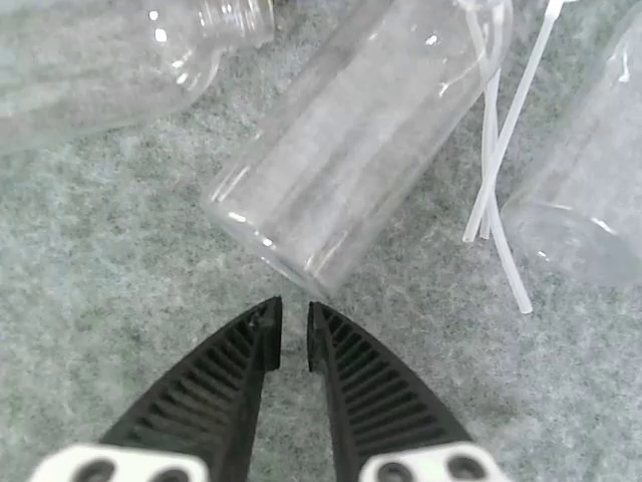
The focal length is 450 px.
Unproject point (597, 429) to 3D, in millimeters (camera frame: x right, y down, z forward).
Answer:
(88, 62, 149)

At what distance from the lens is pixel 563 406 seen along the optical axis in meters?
0.147

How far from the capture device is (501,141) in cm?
14.9

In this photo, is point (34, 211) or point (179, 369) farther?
point (34, 211)

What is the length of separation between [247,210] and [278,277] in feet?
0.072

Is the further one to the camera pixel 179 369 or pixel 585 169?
pixel 585 169

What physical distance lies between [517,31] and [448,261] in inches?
3.18

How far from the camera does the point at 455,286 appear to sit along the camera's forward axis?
0.144m

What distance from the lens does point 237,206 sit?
0.435 ft

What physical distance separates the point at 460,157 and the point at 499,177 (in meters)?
0.015

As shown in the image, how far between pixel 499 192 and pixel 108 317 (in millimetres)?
125

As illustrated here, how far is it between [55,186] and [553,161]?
15.4 cm

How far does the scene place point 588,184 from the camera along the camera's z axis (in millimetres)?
152

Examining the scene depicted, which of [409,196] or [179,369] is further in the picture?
[409,196]

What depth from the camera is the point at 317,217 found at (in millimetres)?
137

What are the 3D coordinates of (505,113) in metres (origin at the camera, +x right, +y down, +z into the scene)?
(0.058, -0.042, 0.150)

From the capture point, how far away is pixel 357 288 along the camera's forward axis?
139mm

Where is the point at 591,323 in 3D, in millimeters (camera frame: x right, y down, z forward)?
(87, 27, 151)

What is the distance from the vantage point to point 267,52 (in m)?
0.138

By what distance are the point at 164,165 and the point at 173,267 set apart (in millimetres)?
30

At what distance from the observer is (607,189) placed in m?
0.153
